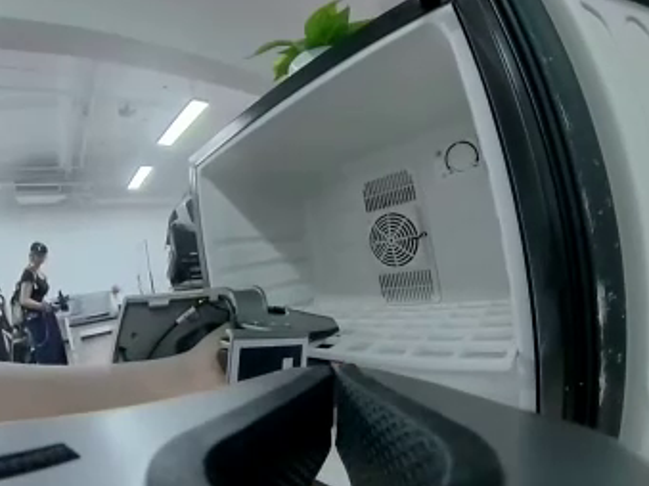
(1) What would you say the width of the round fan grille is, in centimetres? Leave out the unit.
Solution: 7.8
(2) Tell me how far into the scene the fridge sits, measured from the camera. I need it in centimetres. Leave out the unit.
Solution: 12.4
